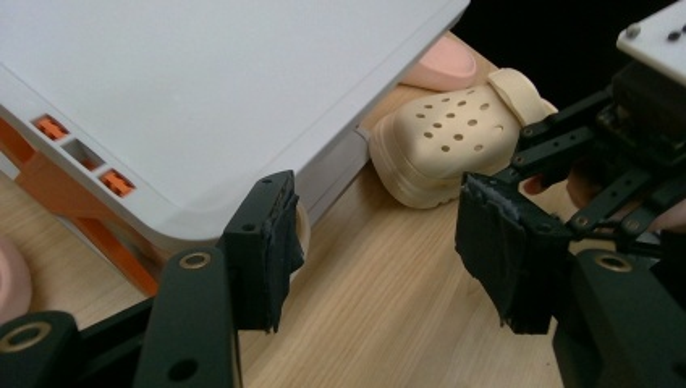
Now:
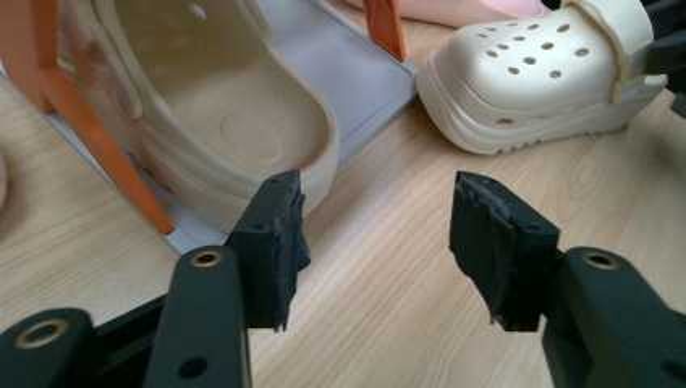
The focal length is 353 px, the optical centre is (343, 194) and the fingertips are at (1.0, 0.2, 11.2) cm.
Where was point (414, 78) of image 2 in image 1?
[368, 143]
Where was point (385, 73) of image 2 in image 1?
[346, 139]
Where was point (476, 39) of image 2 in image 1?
[415, 119]
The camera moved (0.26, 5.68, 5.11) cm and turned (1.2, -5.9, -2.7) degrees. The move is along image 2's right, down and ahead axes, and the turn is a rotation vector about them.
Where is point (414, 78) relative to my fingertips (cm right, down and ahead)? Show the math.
Same point in image 1: (368, 143)
Lens distortion: small
With the camera's turn undone = (368, 143) rotated by (-1.2, 5.9, 2.7) degrees = (407, 152)
Shift in y = 152 - 78 = 74 px
Pixels from centre = 152 - 194 = -42 px
Depth = (focal length × move down - pixels from centre × move ahead) / shift = (353 × 5.68 - (-42) × 5.11) / 74 = (2005.04 - (-214.62)) / 74 = 2219.66 / 74 = 30.0 cm
Right of the camera = (x - centre x) × depth / focal length = (414 - 343) × 30.0 / 353 = 6.0 cm
Down from the camera = (y - centre y) × depth / focal length = (78 - 194) × 30.0 / 353 = -9.9 cm
From the fingertips = (right, down, depth) - fingertips = (6.0, -9.9, 30.0) - (1.0, 0.2, 11.2) = (5.0, -10.1, 18.8) cm
Between the fingers? no
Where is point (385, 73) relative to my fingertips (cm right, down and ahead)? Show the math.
Same point in image 1: (346, 139)
Lens distortion: small
With the camera's turn undone = (346, 139) rotated by (-1.2, 5.9, 2.7) degrees = (385, 147)
Shift in y = 147 - 73 = 74 px
Pixels from centre = 147 - 194 = -47 px
Depth = (focal length × move down - pixels from centre × move ahead) / shift = (353 × 5.68 - (-47) × 5.11) / 74 = (2005.04 - (-240.17)) / 74 = 2245.21 / 74 = 30.3 cm
Right of the camera = (x - centre x) × depth / focal length = (385 - 343) × 30.3 / 353 = 3.6 cm
Down from the camera = (y - centre y) × depth / focal length = (73 - 194) × 30.3 / 353 = -10.4 cm
From the fingertips = (right, down, depth) - fingertips = (3.6, -10.4, 30.3) - (1.0, 0.2, 11.2) = (2.6, -10.6, 19.1) cm
Between the fingers? no
